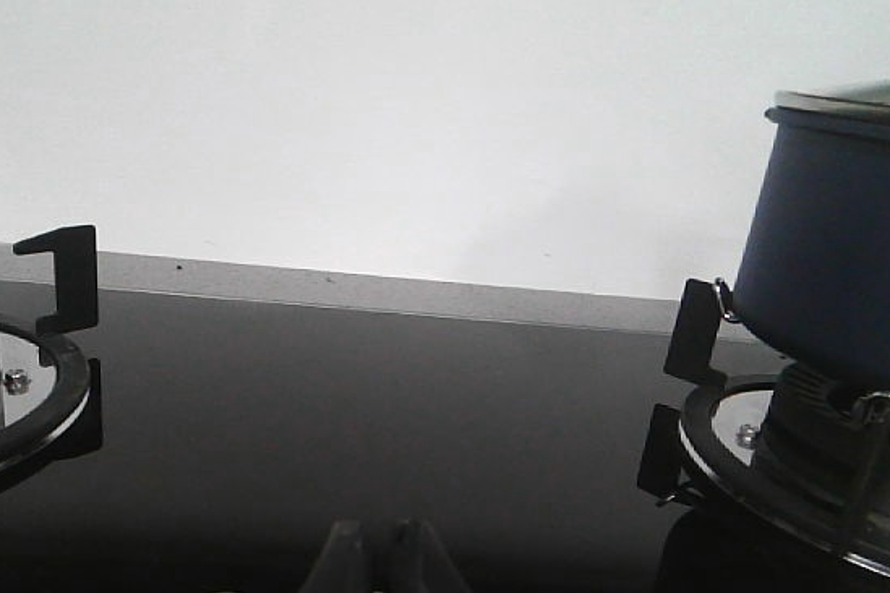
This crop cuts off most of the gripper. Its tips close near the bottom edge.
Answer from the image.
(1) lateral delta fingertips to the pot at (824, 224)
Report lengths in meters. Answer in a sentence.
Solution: The off-center distance of the pot at (824, 224) from the gripper centerline is 0.153 meters right.
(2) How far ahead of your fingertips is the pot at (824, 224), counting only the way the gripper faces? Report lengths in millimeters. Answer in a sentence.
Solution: Ignoring sideways offset, the pot at (824, 224) is ahead of the fingertips along the gripper's axis by 174 millimeters.
